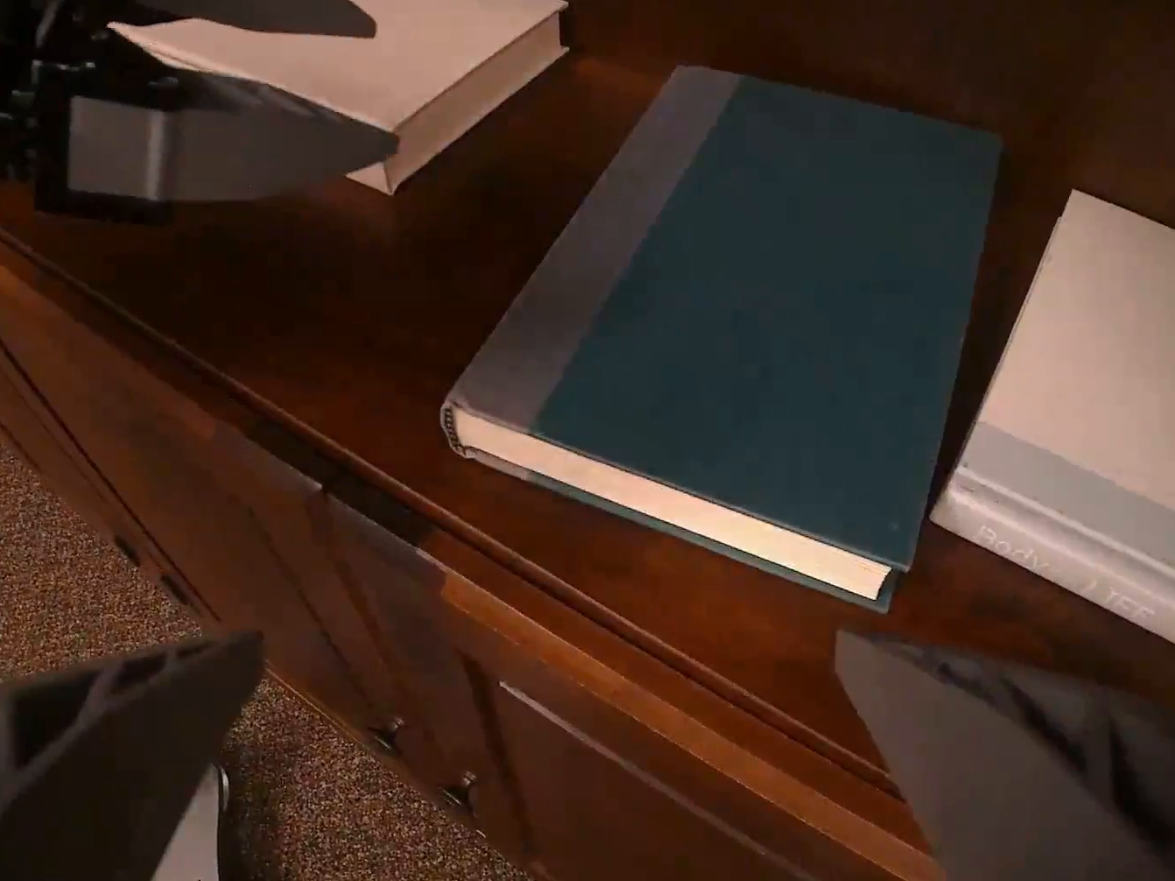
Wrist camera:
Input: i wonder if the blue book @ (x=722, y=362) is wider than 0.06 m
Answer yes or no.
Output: yes
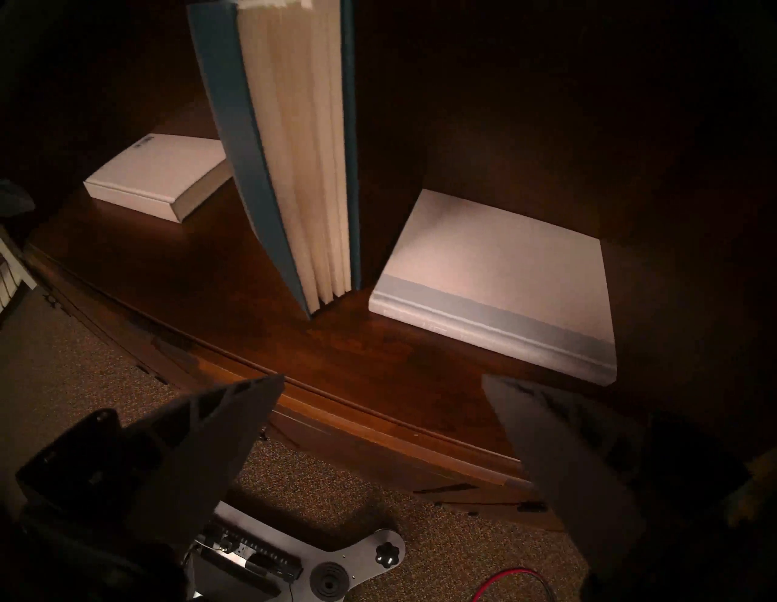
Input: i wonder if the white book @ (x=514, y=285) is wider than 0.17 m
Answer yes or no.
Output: yes
